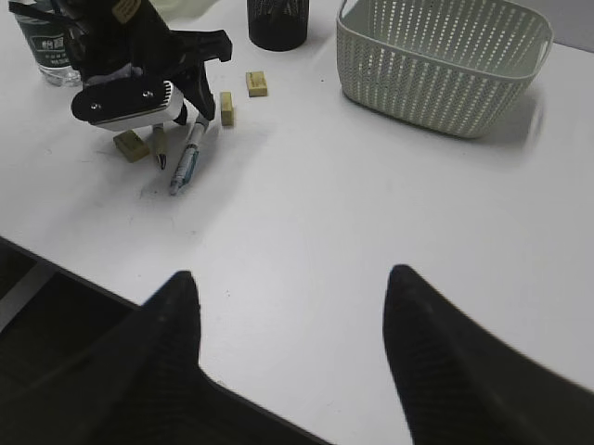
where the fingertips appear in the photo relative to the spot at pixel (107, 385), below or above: above
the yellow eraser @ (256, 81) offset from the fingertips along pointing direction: 17.2 inches
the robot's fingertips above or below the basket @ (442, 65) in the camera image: below
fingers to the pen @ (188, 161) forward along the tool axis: 12.9 inches
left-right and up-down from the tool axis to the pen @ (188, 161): 3.8 inches to the left, 2.9 inches down
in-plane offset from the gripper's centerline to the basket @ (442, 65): 5.6 inches to the right, 0.6 inches up
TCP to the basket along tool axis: 13.1 inches
